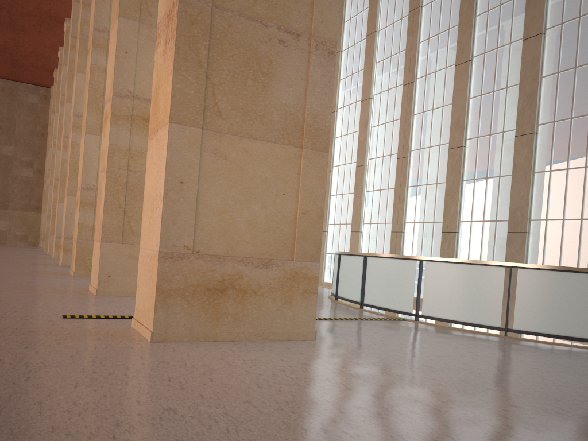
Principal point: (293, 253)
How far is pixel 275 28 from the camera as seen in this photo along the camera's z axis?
29.4 ft

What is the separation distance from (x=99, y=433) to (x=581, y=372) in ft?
25.0

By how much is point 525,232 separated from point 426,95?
8.51 metres

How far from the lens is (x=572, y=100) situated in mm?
16801

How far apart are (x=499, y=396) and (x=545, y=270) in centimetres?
629

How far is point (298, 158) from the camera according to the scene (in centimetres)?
928

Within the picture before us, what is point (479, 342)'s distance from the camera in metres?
10.8

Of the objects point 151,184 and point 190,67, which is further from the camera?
point 151,184

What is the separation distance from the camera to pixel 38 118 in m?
55.0

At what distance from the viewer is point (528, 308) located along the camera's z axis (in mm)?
11797

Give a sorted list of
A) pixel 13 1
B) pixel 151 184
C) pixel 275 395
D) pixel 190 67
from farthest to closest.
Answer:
pixel 13 1 → pixel 151 184 → pixel 190 67 → pixel 275 395

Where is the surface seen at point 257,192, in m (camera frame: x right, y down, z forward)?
(-0.64, -1.08, 8.92)

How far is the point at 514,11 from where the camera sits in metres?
19.1

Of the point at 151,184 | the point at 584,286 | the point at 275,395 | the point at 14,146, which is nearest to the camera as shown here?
the point at 275,395

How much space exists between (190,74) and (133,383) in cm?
506

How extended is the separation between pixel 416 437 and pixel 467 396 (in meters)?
1.91

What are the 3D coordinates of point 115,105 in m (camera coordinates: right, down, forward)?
(-4.91, -4.07, 13.95)

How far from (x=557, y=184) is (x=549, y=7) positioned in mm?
6324

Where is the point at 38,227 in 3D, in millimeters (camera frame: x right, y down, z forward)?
(-27905, -2914, 55429)

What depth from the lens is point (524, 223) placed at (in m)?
17.9

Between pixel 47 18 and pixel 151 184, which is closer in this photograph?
pixel 151 184

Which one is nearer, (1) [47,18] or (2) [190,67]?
(2) [190,67]

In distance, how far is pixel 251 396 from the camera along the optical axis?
5.56 meters
